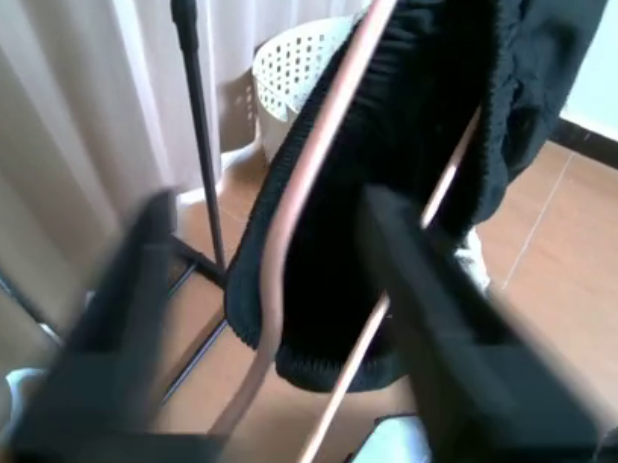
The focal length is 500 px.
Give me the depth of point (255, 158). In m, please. 1.52
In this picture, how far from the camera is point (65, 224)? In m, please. 0.95
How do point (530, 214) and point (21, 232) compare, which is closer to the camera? point (21, 232)
